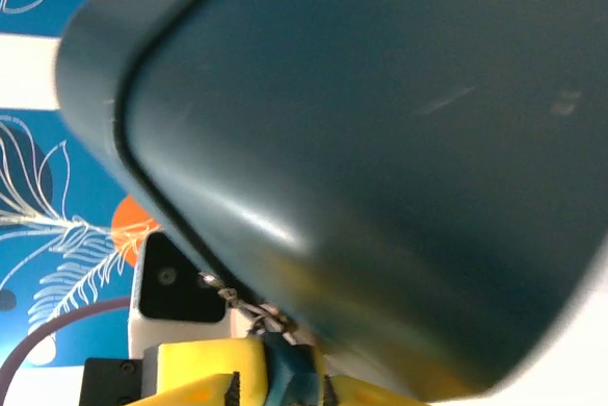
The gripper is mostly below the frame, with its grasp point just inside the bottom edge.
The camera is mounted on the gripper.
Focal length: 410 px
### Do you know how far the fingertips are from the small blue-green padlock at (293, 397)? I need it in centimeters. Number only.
0.7

